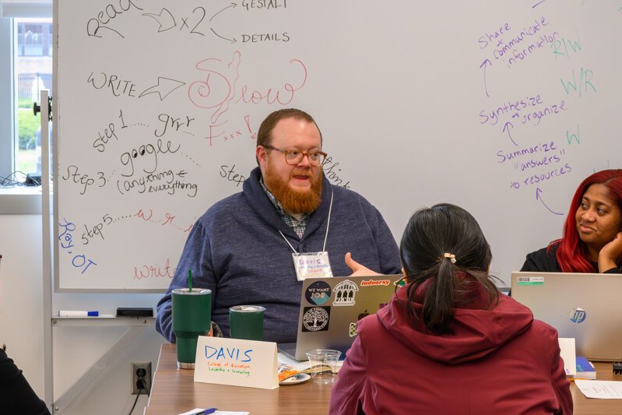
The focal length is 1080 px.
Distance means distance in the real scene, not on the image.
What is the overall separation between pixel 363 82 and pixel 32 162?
1.40m

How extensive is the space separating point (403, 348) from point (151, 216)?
2.11 m

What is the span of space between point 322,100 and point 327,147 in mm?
167

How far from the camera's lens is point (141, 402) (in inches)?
163

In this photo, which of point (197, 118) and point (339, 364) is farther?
point (197, 118)

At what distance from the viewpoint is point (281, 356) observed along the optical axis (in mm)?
2791

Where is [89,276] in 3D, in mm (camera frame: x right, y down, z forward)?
(-778, 242, 3852)

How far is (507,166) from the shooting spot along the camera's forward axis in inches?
153

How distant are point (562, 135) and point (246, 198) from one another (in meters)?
1.22

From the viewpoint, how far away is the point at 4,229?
160 inches

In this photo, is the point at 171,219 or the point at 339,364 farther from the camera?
the point at 171,219

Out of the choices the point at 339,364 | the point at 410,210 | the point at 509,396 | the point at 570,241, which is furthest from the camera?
the point at 410,210

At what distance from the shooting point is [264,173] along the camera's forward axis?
11.3 ft

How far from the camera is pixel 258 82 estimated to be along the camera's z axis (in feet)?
12.5

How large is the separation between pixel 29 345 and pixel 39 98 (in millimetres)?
923

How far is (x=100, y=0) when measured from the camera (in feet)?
12.4

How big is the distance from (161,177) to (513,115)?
1.27 metres

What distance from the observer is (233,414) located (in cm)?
227

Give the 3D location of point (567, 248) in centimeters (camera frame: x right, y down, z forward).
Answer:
(79, 13, 329)

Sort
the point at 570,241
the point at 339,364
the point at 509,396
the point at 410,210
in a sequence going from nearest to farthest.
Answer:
the point at 509,396
the point at 339,364
the point at 570,241
the point at 410,210

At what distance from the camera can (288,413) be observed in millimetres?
2303

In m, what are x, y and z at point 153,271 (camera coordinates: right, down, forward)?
(-0.55, 0.23, 3.85)

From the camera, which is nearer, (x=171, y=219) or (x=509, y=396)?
(x=509, y=396)
